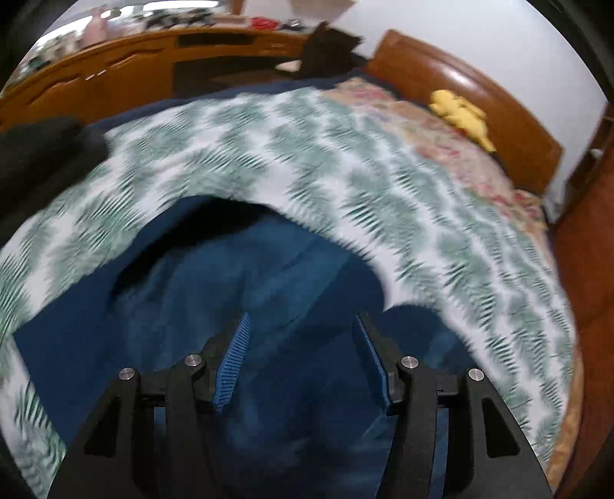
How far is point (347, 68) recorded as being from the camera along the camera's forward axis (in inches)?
43.10

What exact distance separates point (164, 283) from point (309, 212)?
0.702ft

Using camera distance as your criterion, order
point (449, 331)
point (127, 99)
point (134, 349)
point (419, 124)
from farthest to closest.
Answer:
point (419, 124) → point (127, 99) → point (449, 331) → point (134, 349)

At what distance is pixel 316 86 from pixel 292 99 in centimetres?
30.3

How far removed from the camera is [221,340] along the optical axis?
8.9 cm

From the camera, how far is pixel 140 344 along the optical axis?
0.16m

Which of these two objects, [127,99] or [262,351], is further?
[127,99]

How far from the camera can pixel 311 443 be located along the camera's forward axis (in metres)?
0.15

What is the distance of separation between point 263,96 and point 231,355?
0.78 meters

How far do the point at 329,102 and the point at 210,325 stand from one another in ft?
2.73

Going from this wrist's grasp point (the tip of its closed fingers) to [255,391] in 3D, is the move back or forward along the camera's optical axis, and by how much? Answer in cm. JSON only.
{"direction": "forward", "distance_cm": 3.8}

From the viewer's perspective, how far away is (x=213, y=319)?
0.19 metres

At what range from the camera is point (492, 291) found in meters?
0.33

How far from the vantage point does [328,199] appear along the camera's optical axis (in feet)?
1.19

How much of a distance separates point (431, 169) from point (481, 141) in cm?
81.1

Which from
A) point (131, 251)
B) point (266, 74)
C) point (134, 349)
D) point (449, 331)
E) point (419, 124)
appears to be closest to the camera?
point (134, 349)

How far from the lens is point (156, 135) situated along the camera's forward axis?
0.38m

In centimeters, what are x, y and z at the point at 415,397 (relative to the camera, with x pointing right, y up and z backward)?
(3.6, -4.4, -5.7)

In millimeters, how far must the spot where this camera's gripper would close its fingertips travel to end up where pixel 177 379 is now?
79

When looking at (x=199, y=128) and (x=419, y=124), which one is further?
(x=419, y=124)

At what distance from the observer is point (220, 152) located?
0.37 m

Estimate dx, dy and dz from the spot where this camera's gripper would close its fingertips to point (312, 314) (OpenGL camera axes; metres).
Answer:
(0.011, -0.020, -0.086)

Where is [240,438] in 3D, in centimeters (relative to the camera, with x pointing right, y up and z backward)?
(-4.7, -14.4, -13.9)

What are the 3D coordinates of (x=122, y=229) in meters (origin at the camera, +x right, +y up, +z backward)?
(-0.218, 0.031, -0.229)

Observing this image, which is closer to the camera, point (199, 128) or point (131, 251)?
point (131, 251)

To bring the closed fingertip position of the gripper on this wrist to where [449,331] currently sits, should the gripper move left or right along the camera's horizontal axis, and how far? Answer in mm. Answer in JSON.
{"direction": "right", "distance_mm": 172}

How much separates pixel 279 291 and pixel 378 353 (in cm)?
14.3
